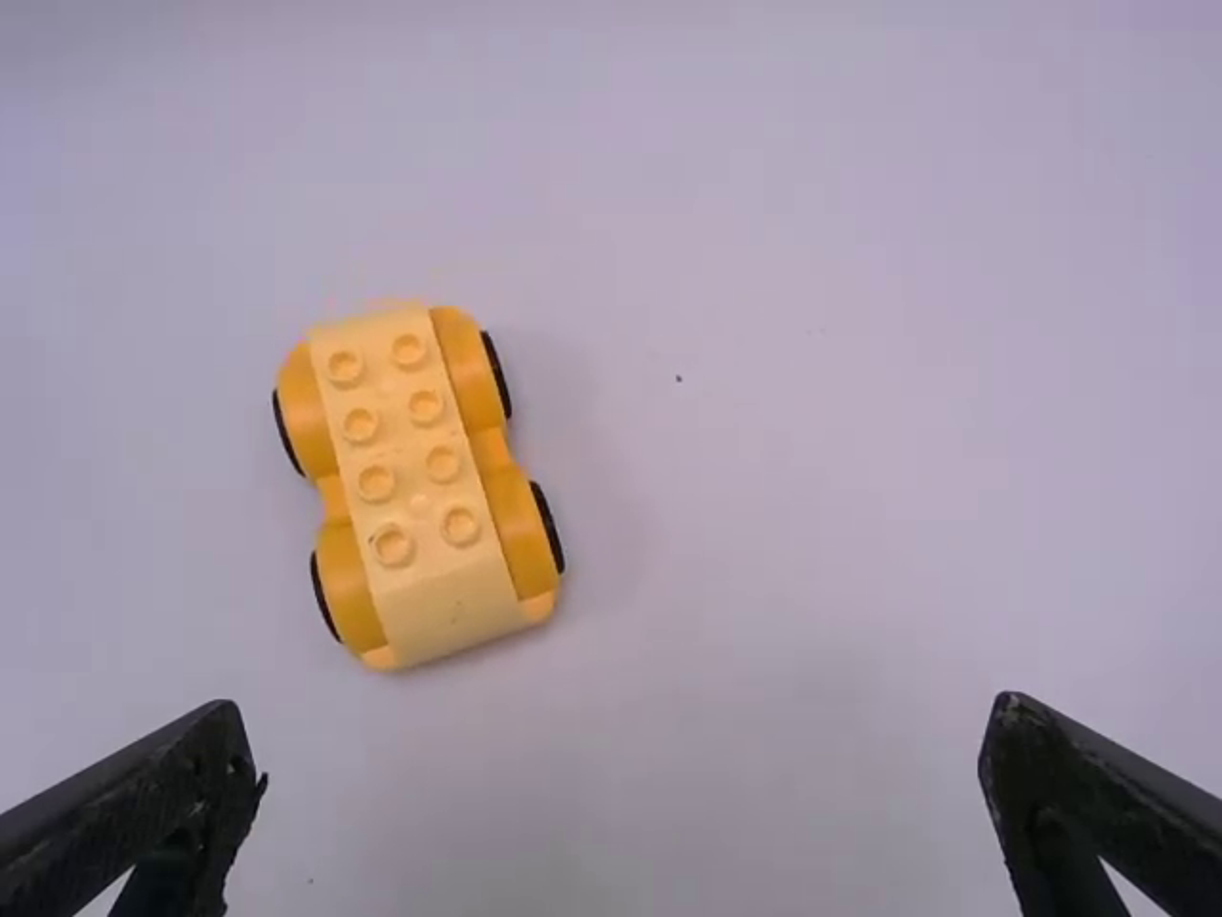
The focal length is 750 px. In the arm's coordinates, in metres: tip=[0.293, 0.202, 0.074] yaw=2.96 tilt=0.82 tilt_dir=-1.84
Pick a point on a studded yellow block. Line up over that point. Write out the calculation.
Studded yellow block: pixel (440, 558)
Where the gripper would land: (583, 745)
Gap right in the image ~ -0.036 m
Gap up in the image ~ 0.041 m
Image right, in the arm's axes = (cos(yaw), sin(yaw)) = (cos(2.96), sin(2.96)) = (-0.984, 0.181)
Image up, in the arm's axes = (-sin(yaw), cos(yaw)) = (-0.181, -0.984)
Move = gap right * image right + gap up * image up = -0.036 * (-0.984, 0.181) + 0.041 * (-0.181, -0.984) = (0.028, -0.047) m
Goal = tip + move = (0.293, 0.202) + (0.028, -0.047) = (0.321, 0.155) m
Distance to move = sqrt(0.028**2 + (-0.047)**2) = 0.055 m
Lined up before moving (within 0.02 m)? 0.055 >= 0.02, so no
